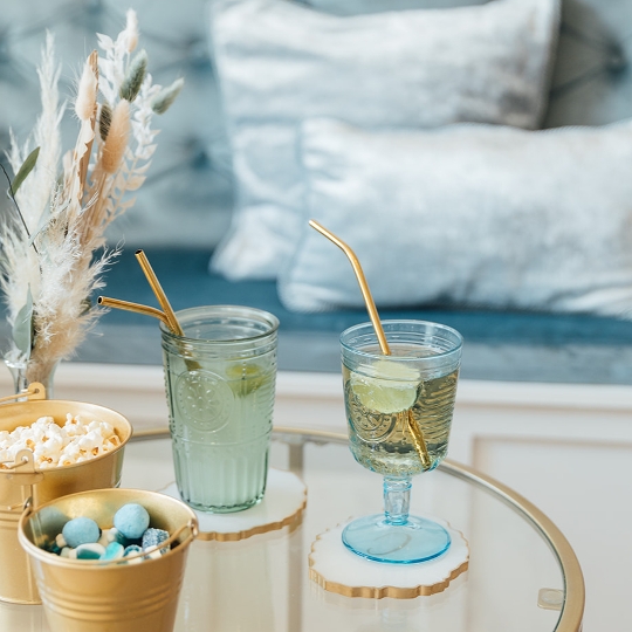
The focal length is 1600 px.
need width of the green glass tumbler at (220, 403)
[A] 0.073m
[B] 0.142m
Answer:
[A]
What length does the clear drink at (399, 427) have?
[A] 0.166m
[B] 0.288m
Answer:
[A]
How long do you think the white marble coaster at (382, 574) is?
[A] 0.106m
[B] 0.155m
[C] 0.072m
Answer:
[A]
